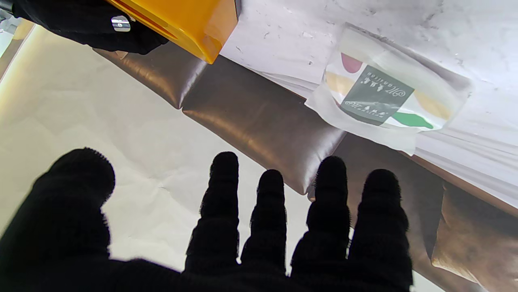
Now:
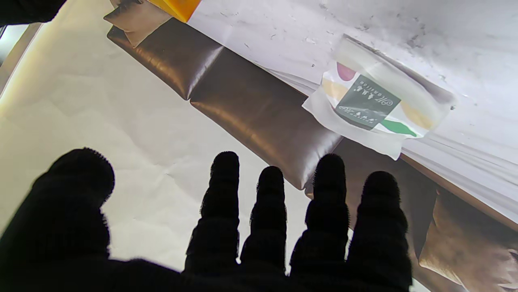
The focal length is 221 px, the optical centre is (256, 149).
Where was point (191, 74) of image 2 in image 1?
[182, 82]
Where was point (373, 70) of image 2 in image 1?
[381, 59]
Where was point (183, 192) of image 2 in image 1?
[180, 205]
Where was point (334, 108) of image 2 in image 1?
[339, 104]
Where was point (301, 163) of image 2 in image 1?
[301, 167]
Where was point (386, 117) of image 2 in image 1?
[398, 110]
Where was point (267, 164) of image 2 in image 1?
[266, 168]
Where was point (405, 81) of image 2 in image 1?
[417, 69]
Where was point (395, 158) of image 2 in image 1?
[410, 153]
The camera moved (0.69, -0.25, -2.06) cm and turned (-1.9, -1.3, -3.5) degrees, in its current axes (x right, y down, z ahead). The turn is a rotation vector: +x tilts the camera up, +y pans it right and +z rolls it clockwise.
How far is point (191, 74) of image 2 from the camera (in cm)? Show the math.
Same point in image 1: (182, 82)
Lens distortion: small
With the camera's turn undone = (182, 82) rotated by (1.9, 1.3, 3.5) degrees = (191, 70)
Shift in y = 70 - 74 = -4 px, too small to triangulate
Depth ≈ 61.6 cm
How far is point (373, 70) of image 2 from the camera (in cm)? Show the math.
Same point in image 1: (381, 59)
Lens distortion: small
With the camera's turn undone = (381, 59) rotated by (1.9, 1.3, 3.5) degrees = (395, 57)
Shift in x = 395 - 373 = 22 px
Pixels from centre = 395 - 256 = 139 px
Depth = (focal length × move right - pixels from centre × move ahead) / shift = (221 × 0.69 - 139 × (-2.06)) / 22 = (152.49 - (-286.34)) / 22 = 438.83 / 22 = 19.9 cm
